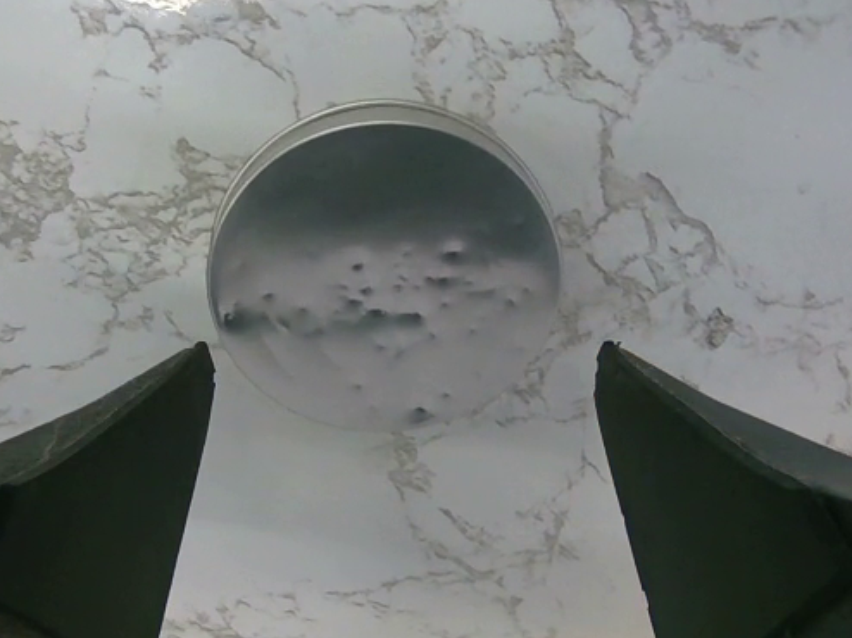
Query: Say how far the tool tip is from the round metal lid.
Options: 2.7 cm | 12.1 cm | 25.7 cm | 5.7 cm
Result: 2.7 cm
